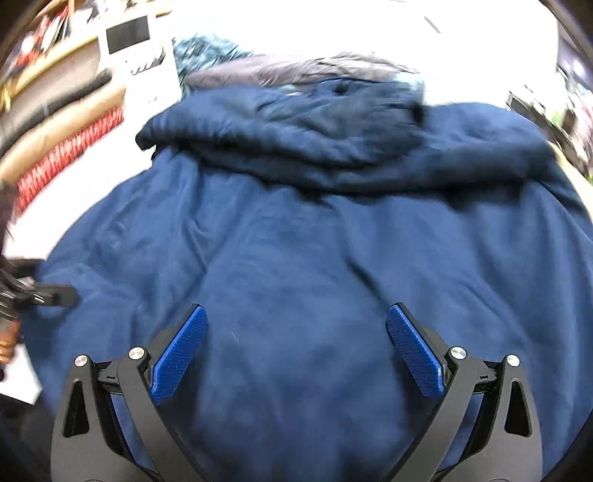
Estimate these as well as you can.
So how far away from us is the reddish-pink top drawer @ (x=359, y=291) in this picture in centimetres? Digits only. Not in the image
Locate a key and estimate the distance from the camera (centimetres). Not in this picture
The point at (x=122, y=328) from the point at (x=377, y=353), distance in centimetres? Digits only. 16.9
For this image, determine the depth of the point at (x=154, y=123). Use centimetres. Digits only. 23.7
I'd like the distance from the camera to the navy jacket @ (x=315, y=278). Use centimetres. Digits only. 15.0
